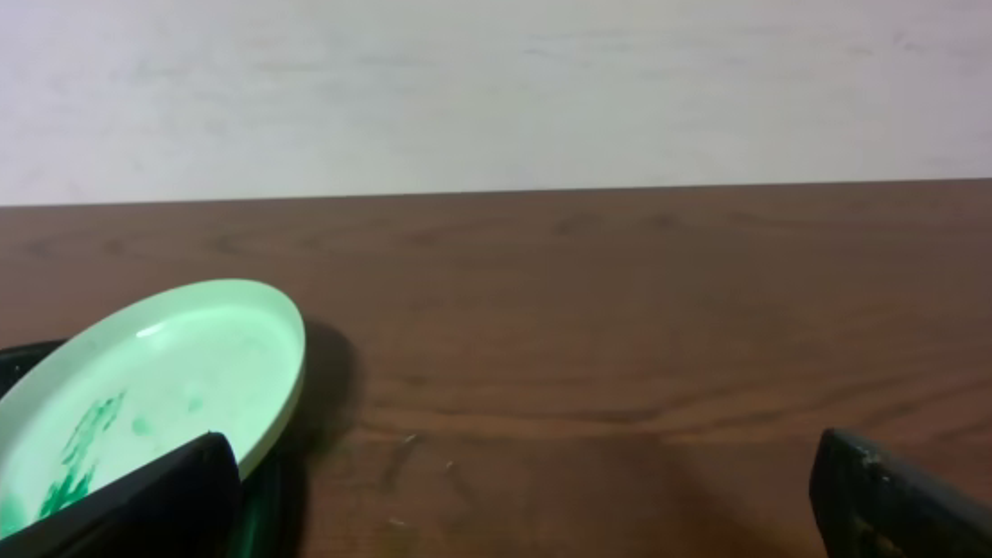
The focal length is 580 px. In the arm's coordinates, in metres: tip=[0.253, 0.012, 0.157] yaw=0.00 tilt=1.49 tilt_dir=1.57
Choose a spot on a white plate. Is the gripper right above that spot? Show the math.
White plate: at (182, 368)
Spot straight below the gripper: below the picture
Gap right in the picture ≈ -0.214 m
Gap up in the picture ≈ 0.212 m
Picture right, in the arm's axes = (cos(yaw), sin(yaw)) = (cos(0.00), sin(0.00)) = (1.000, 0.000)
Picture up, in the arm's axes = (-sin(yaw), cos(yaw)) = (0.000, 1.000)
Move = gap right × picture right + gap up × picture up = -0.214 × (1.000, 0.000) + 0.212 × (0.000, 1.000) = (-0.214, 0.212) m
New position = tip + move = (0.253, 0.012) + (-0.214, 0.212) = (0.039, 0.224) m
Distance to move = √((-0.214)² + 0.212²) = 0.301 m
Lined up (within 0.02 m)? 0.301 ≥ 0.02, so no
